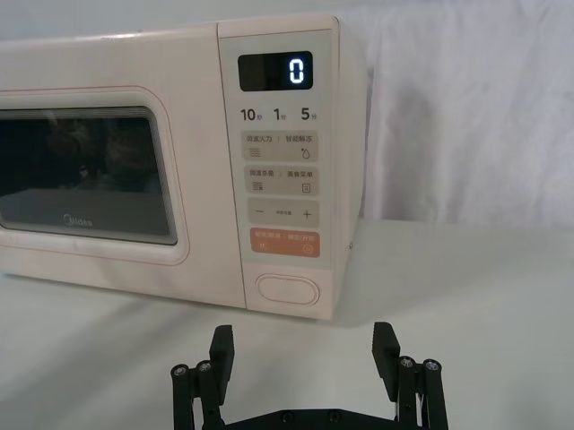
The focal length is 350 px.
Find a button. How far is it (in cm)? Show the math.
Location: (283, 288)
Edge pixels: (257, 285), (318, 293)
Size in the image = √((318 - 257)² + (293 - 285)²) = 62 px
Actual size ≈ 5.5 cm
Distance from the camera = focal length × actual size / size in the image = 350 × 5.5 / 62 = 31.0 cm
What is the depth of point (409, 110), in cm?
54.3
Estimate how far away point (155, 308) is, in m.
0.36
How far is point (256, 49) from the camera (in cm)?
23.7
